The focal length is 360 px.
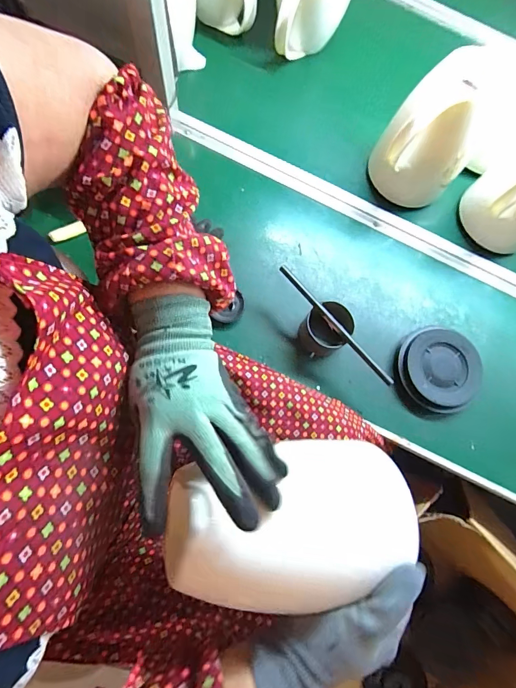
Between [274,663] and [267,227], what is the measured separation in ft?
1.91

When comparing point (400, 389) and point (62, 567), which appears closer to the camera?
point (62, 567)

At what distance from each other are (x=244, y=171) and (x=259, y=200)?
6.4cm

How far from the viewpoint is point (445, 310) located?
626 mm

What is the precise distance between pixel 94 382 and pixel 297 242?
468mm

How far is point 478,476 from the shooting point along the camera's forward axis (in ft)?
1.83

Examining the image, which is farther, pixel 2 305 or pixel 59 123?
pixel 59 123

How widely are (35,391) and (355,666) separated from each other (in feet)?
1.00

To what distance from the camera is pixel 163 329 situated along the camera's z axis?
297 mm

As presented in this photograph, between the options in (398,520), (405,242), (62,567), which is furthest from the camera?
(405,242)

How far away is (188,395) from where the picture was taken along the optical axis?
0.27 m

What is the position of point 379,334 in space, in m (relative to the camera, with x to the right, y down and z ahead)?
(0.207, -0.015, 0.610)

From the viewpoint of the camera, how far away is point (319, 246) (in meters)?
0.64

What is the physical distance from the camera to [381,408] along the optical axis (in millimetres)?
573

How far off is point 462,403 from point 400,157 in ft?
1.29

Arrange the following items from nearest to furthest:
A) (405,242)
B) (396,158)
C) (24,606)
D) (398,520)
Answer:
1. (24,606)
2. (398,520)
3. (396,158)
4. (405,242)

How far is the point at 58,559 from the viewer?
9.10 inches

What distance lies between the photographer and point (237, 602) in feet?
0.91

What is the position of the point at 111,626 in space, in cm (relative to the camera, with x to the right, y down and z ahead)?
(-15.2, 29.2, 36.1)

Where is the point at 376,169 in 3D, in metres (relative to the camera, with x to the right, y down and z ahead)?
(0.198, -0.291, 0.606)

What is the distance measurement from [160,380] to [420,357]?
0.46 metres

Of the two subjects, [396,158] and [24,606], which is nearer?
[24,606]

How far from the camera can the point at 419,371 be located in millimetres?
582
